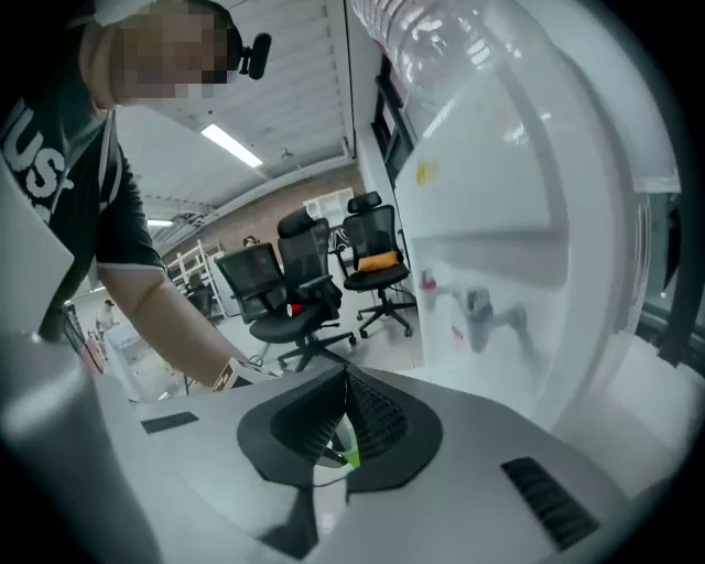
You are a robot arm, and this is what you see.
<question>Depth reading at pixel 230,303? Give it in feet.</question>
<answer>around 10.5 feet</answer>
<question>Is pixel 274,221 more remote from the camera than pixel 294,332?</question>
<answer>yes</answer>
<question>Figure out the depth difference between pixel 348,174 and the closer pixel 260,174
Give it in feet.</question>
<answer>around 1.4 feet</answer>
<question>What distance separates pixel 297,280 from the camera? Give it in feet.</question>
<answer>around 4.1 feet</answer>
